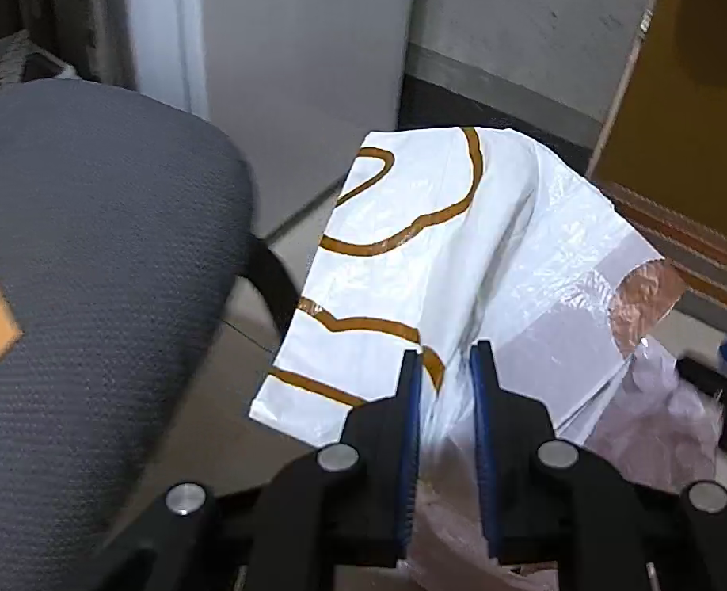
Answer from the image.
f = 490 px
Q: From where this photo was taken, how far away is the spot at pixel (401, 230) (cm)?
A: Approximately 14.1 cm
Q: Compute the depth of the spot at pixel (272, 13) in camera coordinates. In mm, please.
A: Approximately 558 mm
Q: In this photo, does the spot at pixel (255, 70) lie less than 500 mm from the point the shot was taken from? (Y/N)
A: N
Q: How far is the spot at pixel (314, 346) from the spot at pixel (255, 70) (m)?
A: Approximately 0.568 m
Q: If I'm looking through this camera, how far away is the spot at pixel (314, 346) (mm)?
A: Approximately 139 mm
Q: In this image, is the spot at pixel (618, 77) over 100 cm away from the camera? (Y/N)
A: N
